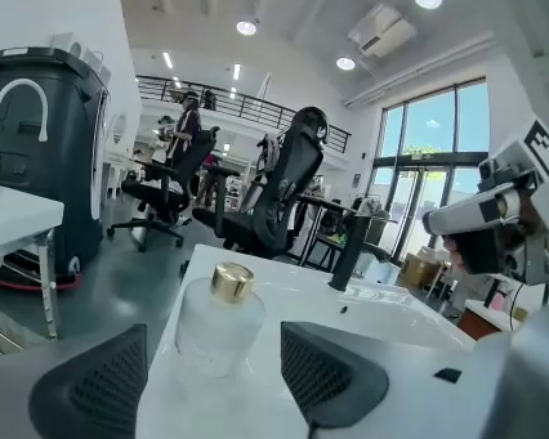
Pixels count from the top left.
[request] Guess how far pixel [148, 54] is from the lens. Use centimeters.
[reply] Maybe 416.5 cm.
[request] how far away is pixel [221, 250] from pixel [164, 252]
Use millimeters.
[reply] I'd say 1141 mm.
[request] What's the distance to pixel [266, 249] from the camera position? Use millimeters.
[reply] About 1025 mm from the camera.
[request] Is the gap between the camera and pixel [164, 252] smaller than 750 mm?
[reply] No
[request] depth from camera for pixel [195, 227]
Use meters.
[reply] Depth: 2.359 m.
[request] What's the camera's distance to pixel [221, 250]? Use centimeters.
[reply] I'd estimate 43.2 cm.
